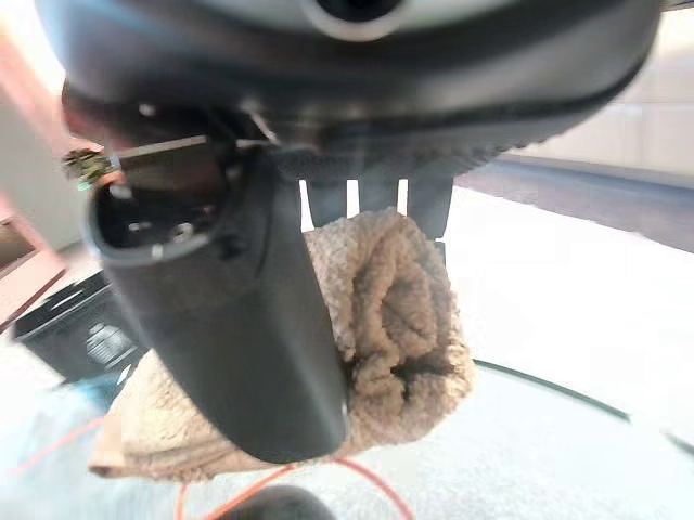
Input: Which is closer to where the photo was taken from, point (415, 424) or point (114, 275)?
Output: point (114, 275)
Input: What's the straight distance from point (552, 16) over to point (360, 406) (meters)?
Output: 0.082
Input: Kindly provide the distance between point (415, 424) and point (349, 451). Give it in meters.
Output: 0.020
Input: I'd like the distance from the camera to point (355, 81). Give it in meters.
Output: 0.046
